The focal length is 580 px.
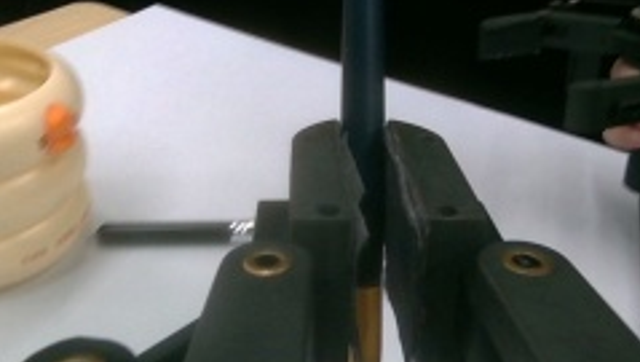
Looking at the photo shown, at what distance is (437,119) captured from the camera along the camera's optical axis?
0.503m

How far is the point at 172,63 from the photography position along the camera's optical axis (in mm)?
516

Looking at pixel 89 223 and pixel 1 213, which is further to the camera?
pixel 89 223

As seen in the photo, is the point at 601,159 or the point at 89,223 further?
the point at 601,159

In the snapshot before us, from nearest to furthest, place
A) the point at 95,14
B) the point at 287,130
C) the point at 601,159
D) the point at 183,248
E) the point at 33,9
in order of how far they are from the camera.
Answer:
the point at 183,248 < the point at 287,130 < the point at 601,159 < the point at 95,14 < the point at 33,9

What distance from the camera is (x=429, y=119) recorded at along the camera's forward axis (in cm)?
50.1

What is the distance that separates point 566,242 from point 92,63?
40.1cm

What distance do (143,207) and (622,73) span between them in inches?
11.63

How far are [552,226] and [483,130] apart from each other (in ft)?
0.402

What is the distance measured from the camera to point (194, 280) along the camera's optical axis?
0.315 metres

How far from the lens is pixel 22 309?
28.3cm

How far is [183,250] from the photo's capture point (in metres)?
0.331

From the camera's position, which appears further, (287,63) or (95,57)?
(287,63)

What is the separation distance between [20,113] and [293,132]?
232mm

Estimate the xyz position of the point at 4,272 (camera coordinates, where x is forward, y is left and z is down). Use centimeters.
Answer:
(27.7, 15.1, 4.3)

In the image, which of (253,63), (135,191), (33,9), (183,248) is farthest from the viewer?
(33,9)

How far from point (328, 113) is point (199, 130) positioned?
0.111m

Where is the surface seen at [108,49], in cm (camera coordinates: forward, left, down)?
(51.9, 19.4, -12.0)

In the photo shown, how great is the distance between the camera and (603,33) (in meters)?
0.331

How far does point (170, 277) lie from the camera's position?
31.5 centimetres

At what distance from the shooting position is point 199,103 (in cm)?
46.5

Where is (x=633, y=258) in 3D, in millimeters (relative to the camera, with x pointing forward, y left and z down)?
(393, -208, 51)

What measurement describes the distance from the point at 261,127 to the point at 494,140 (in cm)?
19.6
